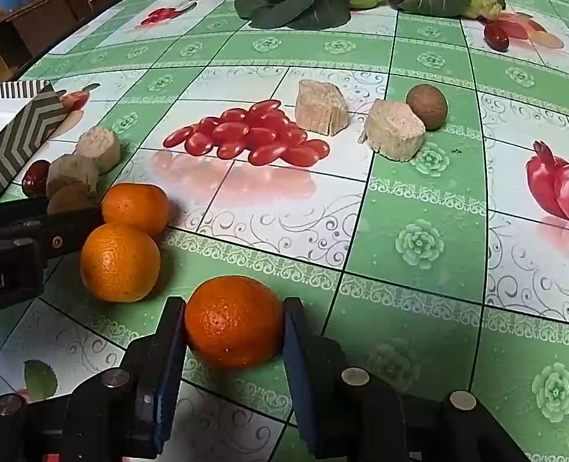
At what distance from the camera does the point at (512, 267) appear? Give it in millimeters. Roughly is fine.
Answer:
129
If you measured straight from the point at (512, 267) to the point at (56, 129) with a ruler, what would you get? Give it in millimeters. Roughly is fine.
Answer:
320
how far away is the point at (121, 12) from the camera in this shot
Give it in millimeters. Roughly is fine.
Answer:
422
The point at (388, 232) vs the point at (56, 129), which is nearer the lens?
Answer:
point at (388, 232)
